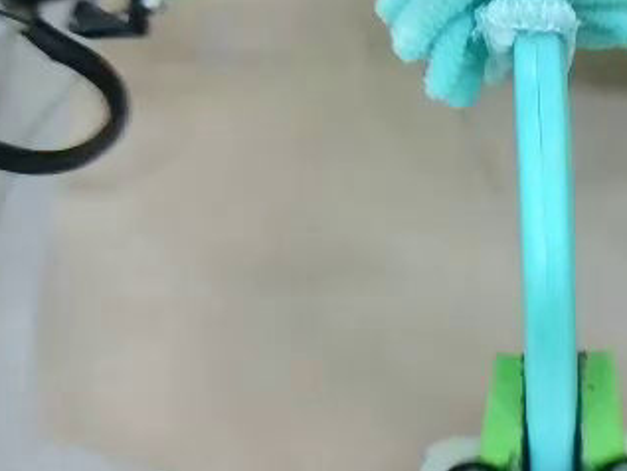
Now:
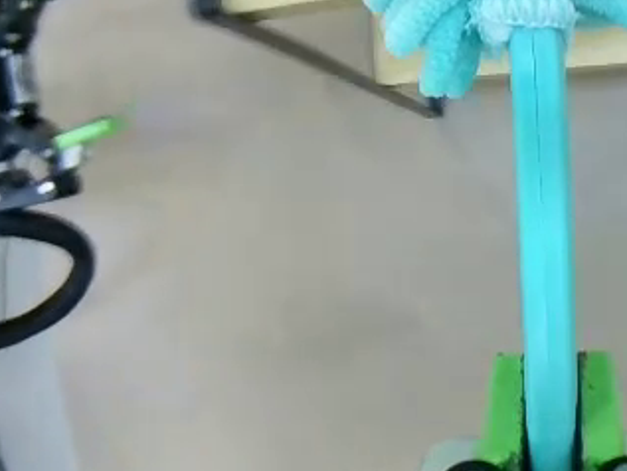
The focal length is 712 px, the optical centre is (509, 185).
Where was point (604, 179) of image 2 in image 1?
[586, 174]
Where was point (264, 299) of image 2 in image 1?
[255, 217]
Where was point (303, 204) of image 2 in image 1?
[315, 140]
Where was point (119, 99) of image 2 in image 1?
[177, 17]
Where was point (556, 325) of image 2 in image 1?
moved
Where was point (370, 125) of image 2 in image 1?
[392, 85]
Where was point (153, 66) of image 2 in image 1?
out of view
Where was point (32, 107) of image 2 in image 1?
out of view
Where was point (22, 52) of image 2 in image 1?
out of view
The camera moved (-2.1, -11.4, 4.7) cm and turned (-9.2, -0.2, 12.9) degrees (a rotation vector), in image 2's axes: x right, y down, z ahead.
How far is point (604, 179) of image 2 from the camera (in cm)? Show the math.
Match in image 1: (586, 174)
Lens distortion: small
With the camera's turn undone = (586, 174) rotated by (9.2, 0.2, -12.9) degrees = (572, 42)
Disparity in y = 42 - 179 = -137 px
Pixels from centre = 42 - 185 = -143 px
Depth = (focal length * move down - pixels from centre * move ahead) / disparity = (712 * (-11.4) - (-143) * 4.7) / (-137) = (-8116.8 - (-672.1)) / (-137) = -7444.7 / (-137) = 54.3 cm
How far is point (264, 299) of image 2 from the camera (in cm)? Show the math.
Match in image 1: (255, 217)
Lens distortion: too large to triangulate
Depth: about 56.1 cm
